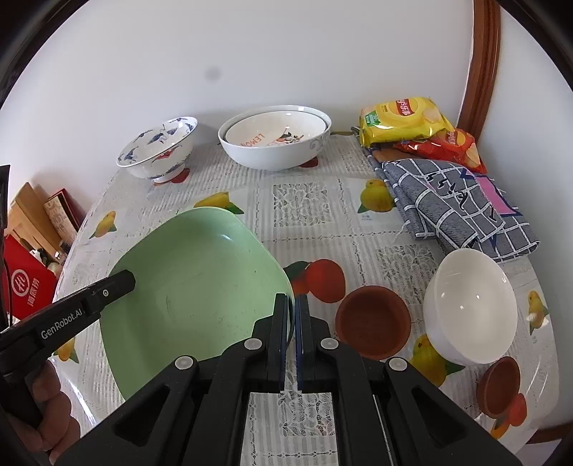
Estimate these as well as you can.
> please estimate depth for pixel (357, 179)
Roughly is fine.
about 0.33 m
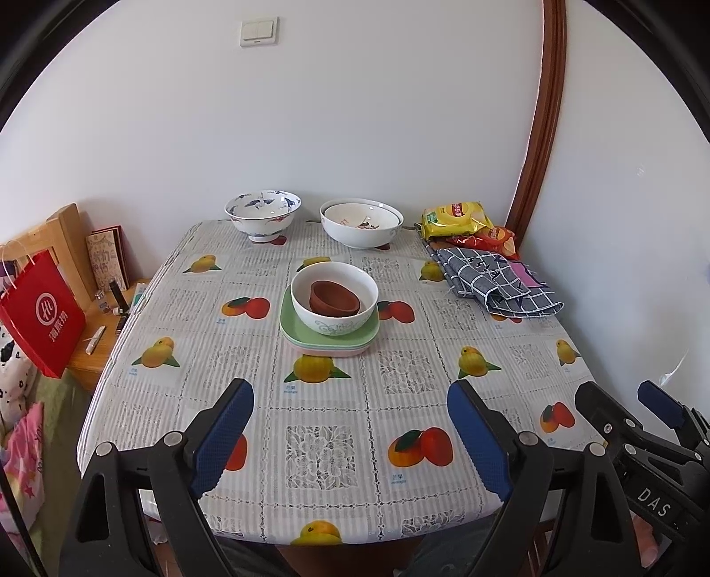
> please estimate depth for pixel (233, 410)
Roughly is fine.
about 0.09 m
